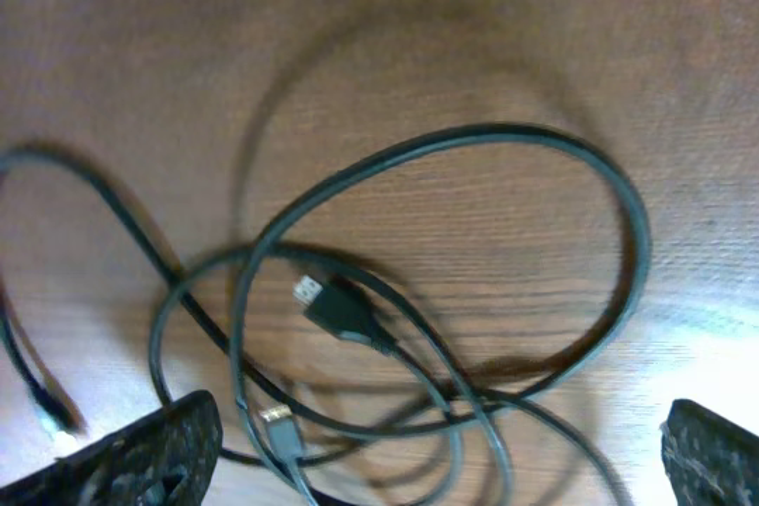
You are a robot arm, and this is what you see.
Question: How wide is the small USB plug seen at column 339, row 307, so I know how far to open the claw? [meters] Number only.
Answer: 0.025

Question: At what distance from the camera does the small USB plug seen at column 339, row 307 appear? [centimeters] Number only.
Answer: 21.6

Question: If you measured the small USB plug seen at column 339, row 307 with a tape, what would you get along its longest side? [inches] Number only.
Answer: 2.2

